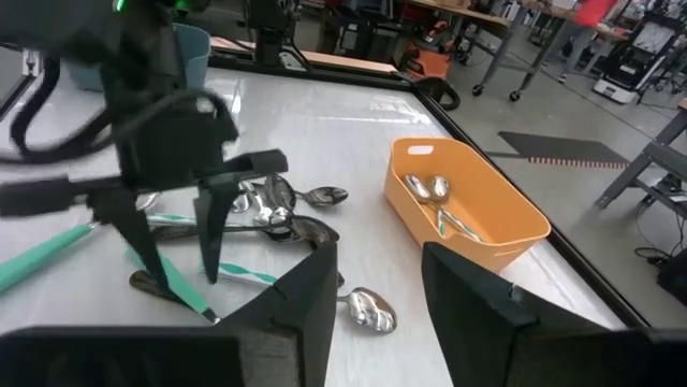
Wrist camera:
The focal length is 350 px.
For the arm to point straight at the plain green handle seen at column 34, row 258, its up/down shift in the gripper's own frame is 9.4cm down.
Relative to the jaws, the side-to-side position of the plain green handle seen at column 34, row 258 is 27.0cm left.
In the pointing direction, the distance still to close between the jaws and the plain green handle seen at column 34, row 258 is 15.2cm.
